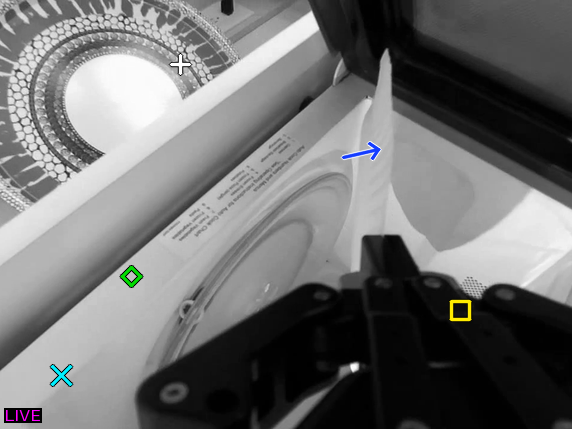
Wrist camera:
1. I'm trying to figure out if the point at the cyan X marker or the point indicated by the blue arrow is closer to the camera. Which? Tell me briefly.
Should be the point indicated by the blue arrow.
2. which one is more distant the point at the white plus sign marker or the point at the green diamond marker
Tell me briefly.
The point at the white plus sign marker.
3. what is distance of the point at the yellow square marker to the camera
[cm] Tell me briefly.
10.9 centimeters or so.
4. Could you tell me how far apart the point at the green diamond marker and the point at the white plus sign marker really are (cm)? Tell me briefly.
Around 53.7 centimeters, point to point.
